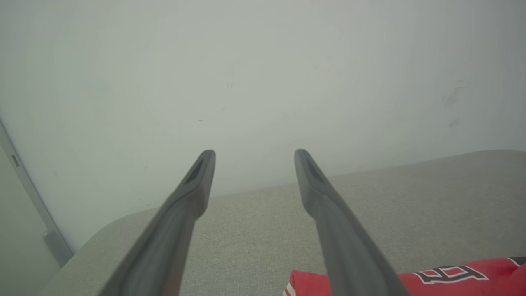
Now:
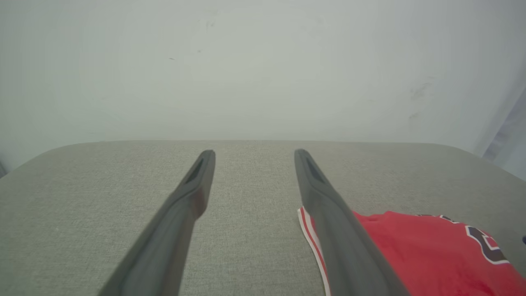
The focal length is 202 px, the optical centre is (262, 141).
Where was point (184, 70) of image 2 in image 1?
[213, 129]
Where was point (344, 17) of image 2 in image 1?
[353, 48]
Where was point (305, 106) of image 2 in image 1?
[333, 138]
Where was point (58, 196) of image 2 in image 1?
hidden
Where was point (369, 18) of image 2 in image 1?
[378, 42]
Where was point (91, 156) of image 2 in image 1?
[143, 228]
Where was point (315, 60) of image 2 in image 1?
[333, 92]
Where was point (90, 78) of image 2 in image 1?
[134, 151]
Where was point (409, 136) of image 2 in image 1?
[455, 144]
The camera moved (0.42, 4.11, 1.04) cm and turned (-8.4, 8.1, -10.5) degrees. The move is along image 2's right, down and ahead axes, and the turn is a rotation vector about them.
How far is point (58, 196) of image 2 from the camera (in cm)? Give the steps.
In image 1: hidden, so can't triangulate
Depth ≈ 27.7 cm
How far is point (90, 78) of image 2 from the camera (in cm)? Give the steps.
In image 1: (134, 151)
Lens distortion: too large to triangulate
Depth ≈ 55.1 cm
